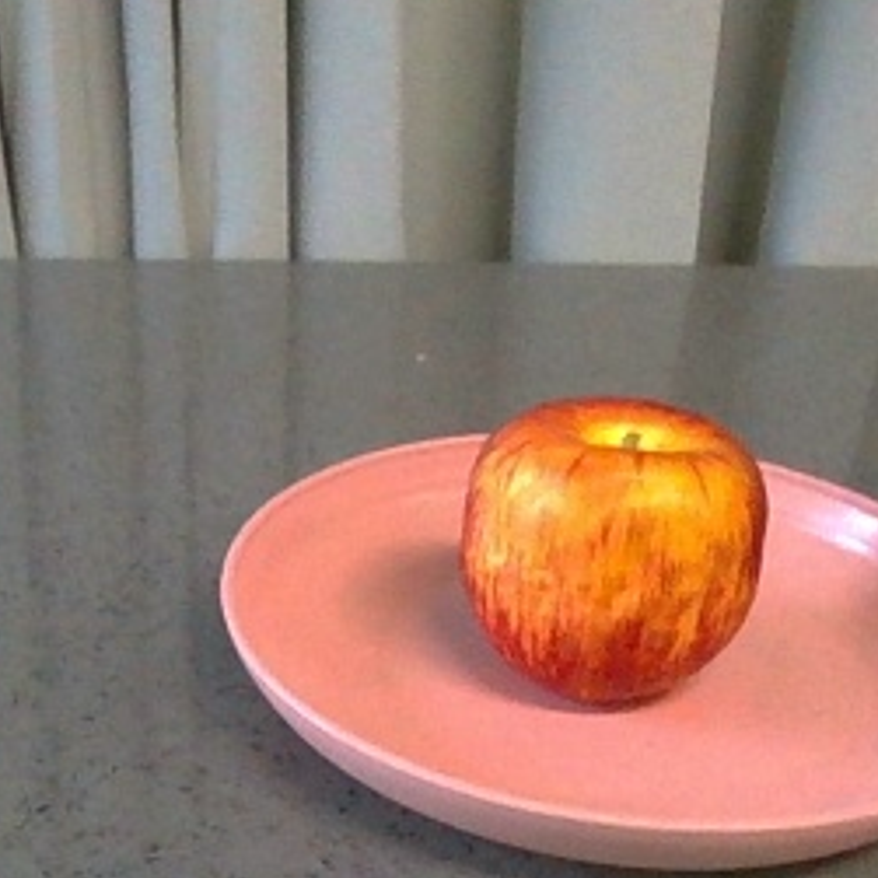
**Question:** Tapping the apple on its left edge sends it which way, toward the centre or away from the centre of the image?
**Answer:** away from the centre

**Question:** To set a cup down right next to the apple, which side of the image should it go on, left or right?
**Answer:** right

